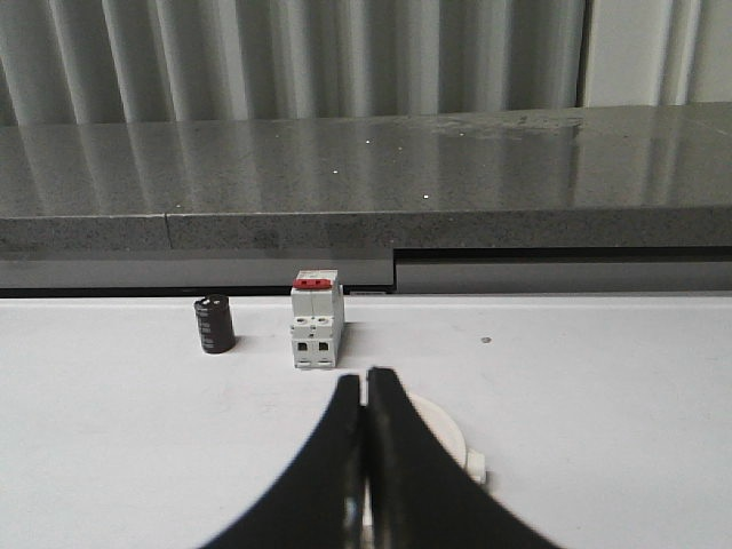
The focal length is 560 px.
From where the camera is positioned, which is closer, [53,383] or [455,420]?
[455,420]

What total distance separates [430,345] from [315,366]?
0.105 meters

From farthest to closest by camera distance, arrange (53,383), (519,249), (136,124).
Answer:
1. (136,124)
2. (519,249)
3. (53,383)

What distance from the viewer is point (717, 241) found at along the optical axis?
528mm

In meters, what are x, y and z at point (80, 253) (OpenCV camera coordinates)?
(-0.301, -0.009, 0.607)

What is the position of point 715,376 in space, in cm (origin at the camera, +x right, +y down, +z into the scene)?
(27.4, 9.0, 44.1)

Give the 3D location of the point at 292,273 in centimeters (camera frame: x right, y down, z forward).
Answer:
(-7.5, 1.3, 59.9)

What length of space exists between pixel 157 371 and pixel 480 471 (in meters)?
0.290

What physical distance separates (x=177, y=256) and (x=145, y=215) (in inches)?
2.23

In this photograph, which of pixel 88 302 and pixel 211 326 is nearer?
pixel 211 326

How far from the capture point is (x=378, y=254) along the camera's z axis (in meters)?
0.586

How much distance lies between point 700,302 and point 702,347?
0.086 metres

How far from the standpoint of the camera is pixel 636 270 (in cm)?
56.9

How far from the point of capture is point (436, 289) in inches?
23.63

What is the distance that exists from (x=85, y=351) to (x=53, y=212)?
0.172 meters

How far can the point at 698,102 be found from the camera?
3.341 feet

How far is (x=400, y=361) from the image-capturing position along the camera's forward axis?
48.1cm

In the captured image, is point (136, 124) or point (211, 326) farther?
point (136, 124)

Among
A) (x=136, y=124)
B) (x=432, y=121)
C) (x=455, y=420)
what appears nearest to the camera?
(x=455, y=420)

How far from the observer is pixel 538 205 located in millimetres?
543

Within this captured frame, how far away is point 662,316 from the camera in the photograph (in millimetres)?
528

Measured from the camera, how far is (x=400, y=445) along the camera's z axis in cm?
8.4

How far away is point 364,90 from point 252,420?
773 mm
